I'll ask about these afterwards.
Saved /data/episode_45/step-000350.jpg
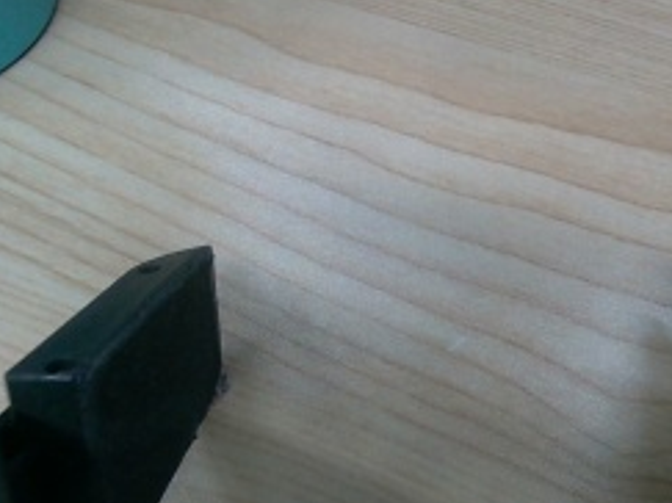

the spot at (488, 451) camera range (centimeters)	9
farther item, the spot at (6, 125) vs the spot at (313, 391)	spot at (6, 125)
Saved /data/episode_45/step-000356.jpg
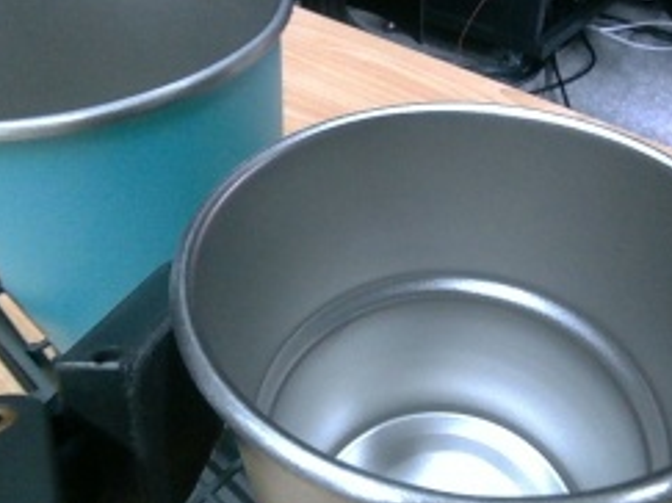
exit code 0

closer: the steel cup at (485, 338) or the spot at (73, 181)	spot at (73, 181)
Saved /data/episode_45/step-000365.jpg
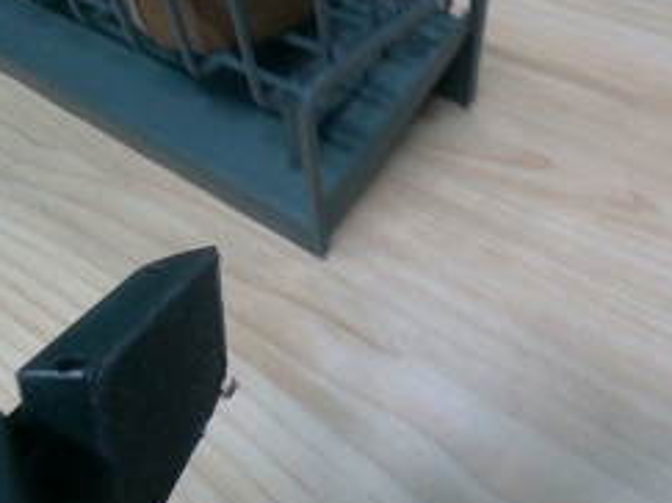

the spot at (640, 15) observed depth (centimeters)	27
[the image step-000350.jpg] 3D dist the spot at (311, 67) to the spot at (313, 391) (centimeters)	7
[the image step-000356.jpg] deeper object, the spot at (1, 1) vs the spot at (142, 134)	spot at (1, 1)
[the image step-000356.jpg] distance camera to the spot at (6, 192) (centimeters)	10
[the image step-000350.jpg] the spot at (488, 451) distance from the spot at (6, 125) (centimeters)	12
